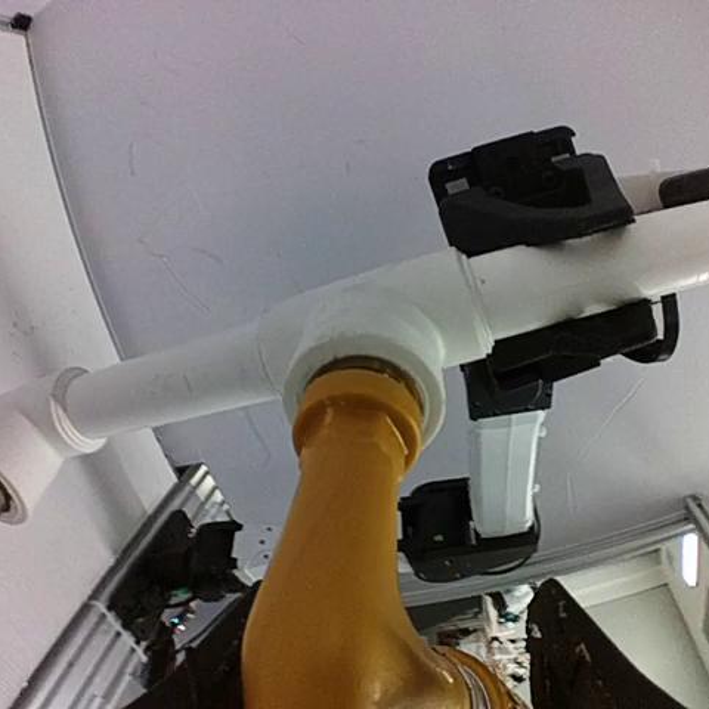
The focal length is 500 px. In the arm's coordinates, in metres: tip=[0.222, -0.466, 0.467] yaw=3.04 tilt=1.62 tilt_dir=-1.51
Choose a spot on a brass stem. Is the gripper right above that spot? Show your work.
Brass stem: at (343, 593)
Where the gripper would land: left of the image
Gap right in the image ≈ -0.027 m (measured in the arm's xy plane; from this camera angle, the point appears right of the landing spot)
Gap up in the image ≈ -0.025 m
Image right, in the arm's axes = (cos(yaw), sin(yaw)) = (cos(3.04), sin(3.04)) = (-0.995, 0.101)
Image up, in the arm's axes = (-sin(yaw), cos(yaw)) = (-0.101, -0.995)
Move = gap right × image right + gap up × image up = -0.027 × (-0.995, 0.101) + (-0.025) × (-0.101, -0.995) = (0.029, 0.022) m
Goal = tip + move = (0.222, -0.466) + (0.029, 0.022) = (0.251, -0.444) m
Distance to move = √(0.029² + 0.022²) = 0.036 m
Lined up (within 0.02 m)? 0.036 ≥ 0.02, so no
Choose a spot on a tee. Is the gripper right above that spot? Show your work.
Tee: at (365, 331)
Where the gripper would land: left of the image
Gap right in the image ≈ -0.049 m (measured in the arm's xy plane; from this camera angle, the point appears right of the landing spot)
Gap up in the image ≈ 0.034 m
Image right, in the arm's axes = (cos(yaw), sin(yaw)) = (cos(3.04), sin(3.04)) = (-0.995, 0.101)
Image up, in the arm's axes = (-sin(yaw), cos(yaw)) = (-0.101, -0.995)
Move = gap right × image right + gap up × image up = -0.049 × (-0.995, 0.101) + 0.034 × (-0.101, -0.995) = (0.045, -0.039) m
Goal = tip + move = (0.222, -0.466) + (0.045, -0.039) = (0.267, -0.505) m
Distance to move = √(0.045² + (-0.039)²) = 0.060 m
Lined up (within 0.02 m)? 0.060 ≥ 0.02, so no
